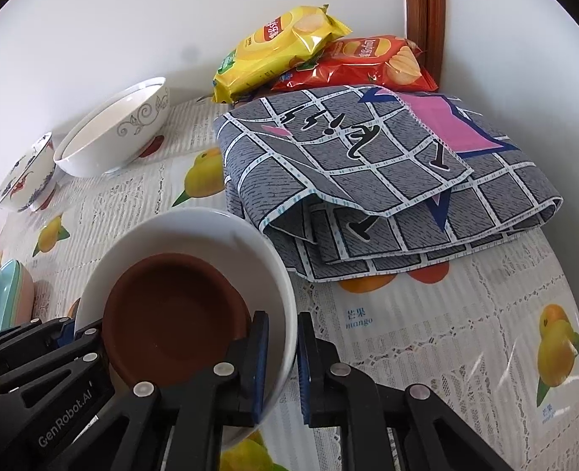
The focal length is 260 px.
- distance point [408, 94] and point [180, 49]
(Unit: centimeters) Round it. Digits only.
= 36
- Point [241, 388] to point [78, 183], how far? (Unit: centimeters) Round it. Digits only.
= 41
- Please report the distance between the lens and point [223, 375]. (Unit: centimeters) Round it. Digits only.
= 7
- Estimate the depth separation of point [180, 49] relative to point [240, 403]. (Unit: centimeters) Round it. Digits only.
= 26
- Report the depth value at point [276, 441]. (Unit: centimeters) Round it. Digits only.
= 11
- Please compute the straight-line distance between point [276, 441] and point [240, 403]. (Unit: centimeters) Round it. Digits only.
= 8
